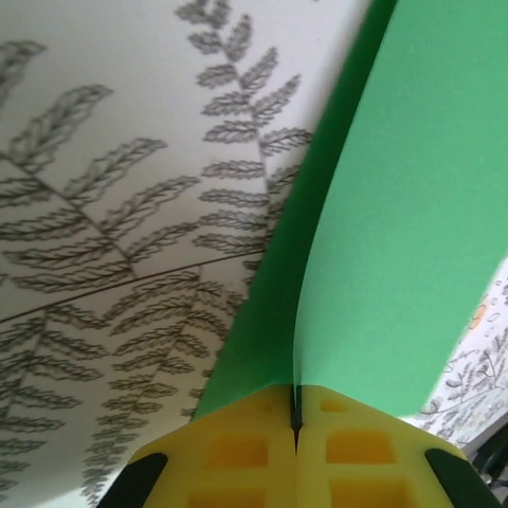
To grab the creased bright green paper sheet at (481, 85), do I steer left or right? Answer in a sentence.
Compared with the jaws, the creased bright green paper sheet at (481, 85) is off to the right.

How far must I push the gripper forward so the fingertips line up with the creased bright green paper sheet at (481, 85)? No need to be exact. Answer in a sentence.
The fingertips would draw even with the creased bright green paper sheet at (481, 85) after a forward move of 3 cm.

